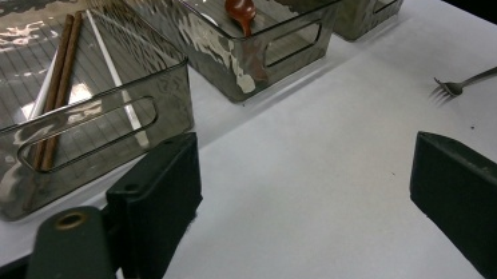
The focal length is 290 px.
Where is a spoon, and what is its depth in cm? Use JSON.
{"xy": [238, 6], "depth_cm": 38.0}
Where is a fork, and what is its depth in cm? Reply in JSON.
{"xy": [453, 88], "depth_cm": 35.5}
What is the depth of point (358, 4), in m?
0.364
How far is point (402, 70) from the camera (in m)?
0.373
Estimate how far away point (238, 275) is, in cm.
19.5
